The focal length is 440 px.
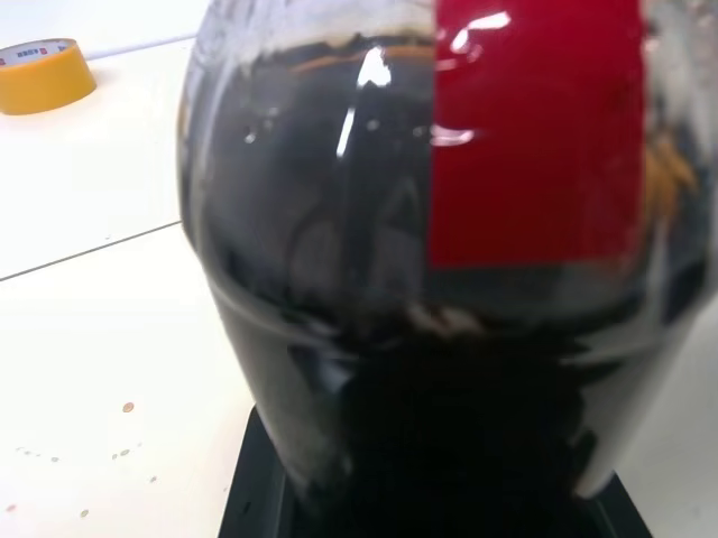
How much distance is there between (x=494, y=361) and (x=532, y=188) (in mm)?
47

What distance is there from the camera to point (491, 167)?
0.11m

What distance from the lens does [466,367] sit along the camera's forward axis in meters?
0.09

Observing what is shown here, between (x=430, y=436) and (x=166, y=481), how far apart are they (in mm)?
102

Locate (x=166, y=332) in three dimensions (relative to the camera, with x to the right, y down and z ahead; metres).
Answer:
(-0.083, 0.026, 0.189)

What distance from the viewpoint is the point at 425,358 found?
0.299 ft

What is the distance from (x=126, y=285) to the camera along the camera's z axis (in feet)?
0.71

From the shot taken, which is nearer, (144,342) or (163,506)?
(163,506)

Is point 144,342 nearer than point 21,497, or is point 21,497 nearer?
point 21,497

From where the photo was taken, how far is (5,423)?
16.2 centimetres

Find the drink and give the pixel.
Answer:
(327,281)

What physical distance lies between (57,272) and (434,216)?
0.693ft

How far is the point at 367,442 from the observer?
85mm

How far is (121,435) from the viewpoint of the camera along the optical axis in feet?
0.51

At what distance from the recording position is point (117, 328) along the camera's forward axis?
0.19 meters

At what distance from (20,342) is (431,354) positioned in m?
0.19

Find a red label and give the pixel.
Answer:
[539, 135]

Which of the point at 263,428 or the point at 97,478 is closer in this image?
the point at 263,428

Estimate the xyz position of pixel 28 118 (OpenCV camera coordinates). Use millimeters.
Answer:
(-303, -141, 400)
